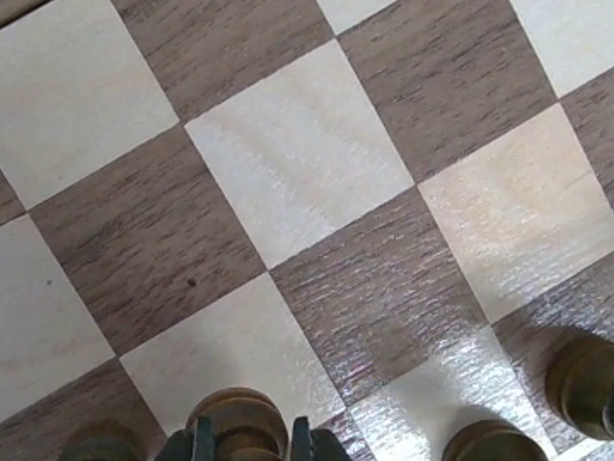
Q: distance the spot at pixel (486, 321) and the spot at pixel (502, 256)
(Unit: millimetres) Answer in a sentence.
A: Between the spot at pixel (486, 321) and the spot at pixel (502, 256), the distance is 12 millimetres.
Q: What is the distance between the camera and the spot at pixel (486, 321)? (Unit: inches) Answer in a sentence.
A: From the lens, the spot at pixel (486, 321) is about 5.0 inches away.
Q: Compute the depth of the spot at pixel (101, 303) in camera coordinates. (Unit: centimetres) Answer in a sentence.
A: Seen from the camera, the spot at pixel (101, 303) lies at a depth of 11.4 centimetres.
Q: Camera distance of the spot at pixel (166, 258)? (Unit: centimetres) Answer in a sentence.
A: Along the camera's viewing axis, the spot at pixel (166, 258) is 11.5 centimetres out.
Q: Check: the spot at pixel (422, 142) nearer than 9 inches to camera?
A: yep
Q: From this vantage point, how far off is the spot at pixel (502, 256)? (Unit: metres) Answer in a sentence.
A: Looking through the camera, the spot at pixel (502, 256) is about 0.126 metres away.
